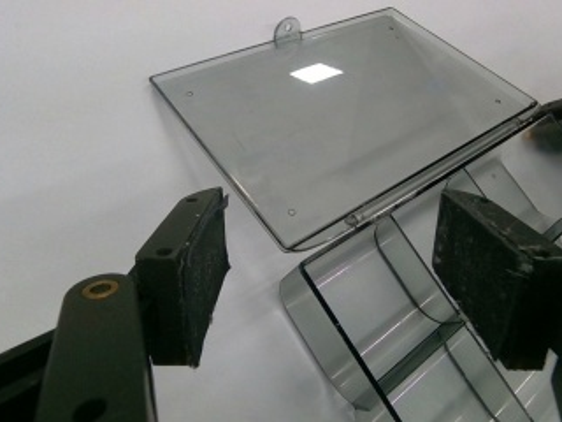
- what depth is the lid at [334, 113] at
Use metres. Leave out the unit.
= 0.228
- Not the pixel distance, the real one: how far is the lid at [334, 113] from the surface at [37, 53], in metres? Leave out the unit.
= 0.160
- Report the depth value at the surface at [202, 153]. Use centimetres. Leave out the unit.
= 19.8
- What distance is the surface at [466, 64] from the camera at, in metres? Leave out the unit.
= 0.276
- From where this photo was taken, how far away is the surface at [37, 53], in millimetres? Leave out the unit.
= 196
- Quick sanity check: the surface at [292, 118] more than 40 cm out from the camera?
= No
